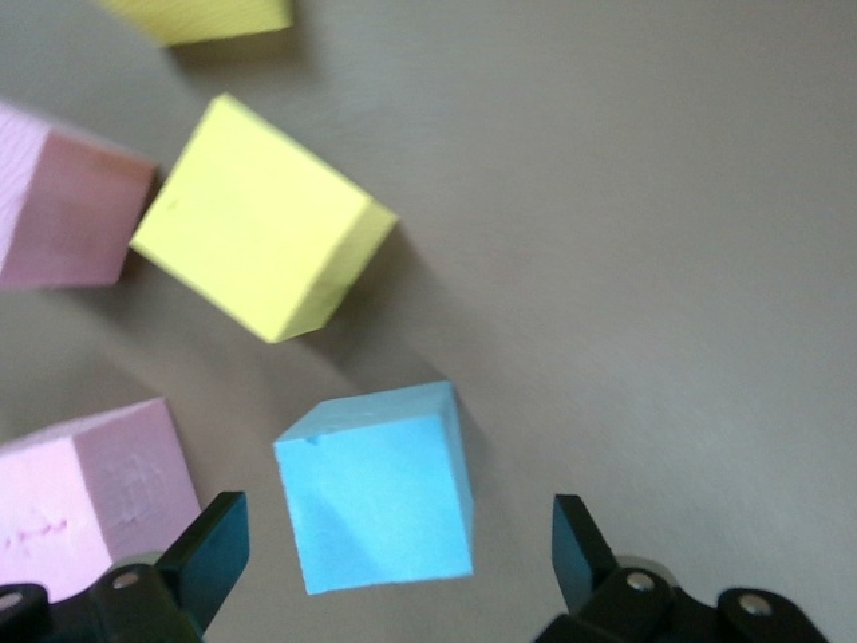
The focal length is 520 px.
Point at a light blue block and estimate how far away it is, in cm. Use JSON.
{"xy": [372, 469], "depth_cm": 17.7}
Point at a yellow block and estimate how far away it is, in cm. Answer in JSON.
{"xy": [257, 224], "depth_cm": 17.4}
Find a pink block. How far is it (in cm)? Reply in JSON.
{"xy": [72, 190], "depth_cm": 19.8}
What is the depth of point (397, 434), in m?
0.176
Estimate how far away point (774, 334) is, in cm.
22.1
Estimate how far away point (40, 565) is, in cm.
19.5
